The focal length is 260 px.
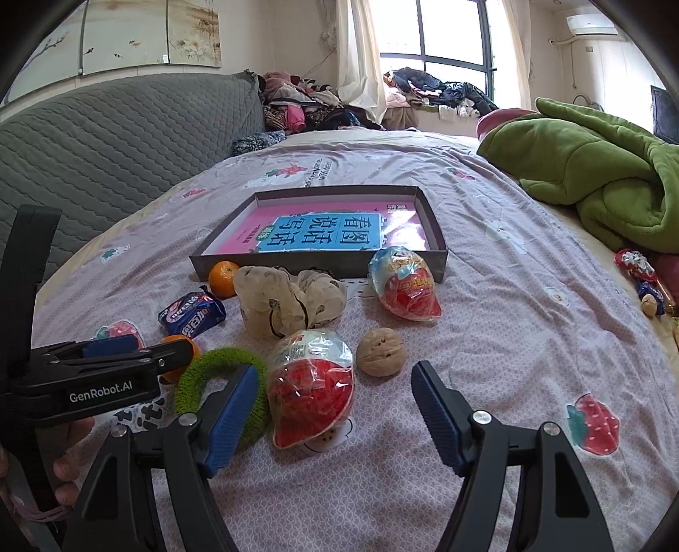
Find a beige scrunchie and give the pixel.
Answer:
[289, 304]

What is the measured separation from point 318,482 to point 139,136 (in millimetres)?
1088

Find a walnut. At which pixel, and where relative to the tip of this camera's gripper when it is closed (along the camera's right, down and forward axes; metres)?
(380,351), offset (0.026, -0.002, 0.030)

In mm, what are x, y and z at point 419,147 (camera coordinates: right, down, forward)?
(272, -491, 726)

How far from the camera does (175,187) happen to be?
73.2 centimetres

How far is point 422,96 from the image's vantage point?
2.03 metres

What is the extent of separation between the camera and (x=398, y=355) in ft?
0.53

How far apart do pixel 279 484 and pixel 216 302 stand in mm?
165

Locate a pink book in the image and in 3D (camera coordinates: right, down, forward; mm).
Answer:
[323, 232], at (-19, -88, 346)

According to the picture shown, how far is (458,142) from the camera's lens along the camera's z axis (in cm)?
106.2

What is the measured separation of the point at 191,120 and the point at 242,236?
100.2cm

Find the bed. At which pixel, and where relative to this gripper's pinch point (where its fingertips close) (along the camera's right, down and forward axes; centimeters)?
[488, 340], offset (12.2, -0.1, 5.5)

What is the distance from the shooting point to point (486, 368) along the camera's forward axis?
0.16 m

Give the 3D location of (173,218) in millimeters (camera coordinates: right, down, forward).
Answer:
(-361, -174, 474)

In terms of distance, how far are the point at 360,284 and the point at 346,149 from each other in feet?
2.40

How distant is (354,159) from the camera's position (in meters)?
0.65

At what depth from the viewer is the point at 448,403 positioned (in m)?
0.08

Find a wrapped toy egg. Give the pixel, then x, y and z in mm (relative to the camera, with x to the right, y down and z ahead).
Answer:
(312, 389), at (-12, 43, 118)

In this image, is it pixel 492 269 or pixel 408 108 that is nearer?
pixel 492 269

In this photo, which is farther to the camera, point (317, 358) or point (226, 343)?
point (226, 343)

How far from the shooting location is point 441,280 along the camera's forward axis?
0.25m

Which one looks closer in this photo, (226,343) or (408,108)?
(226,343)
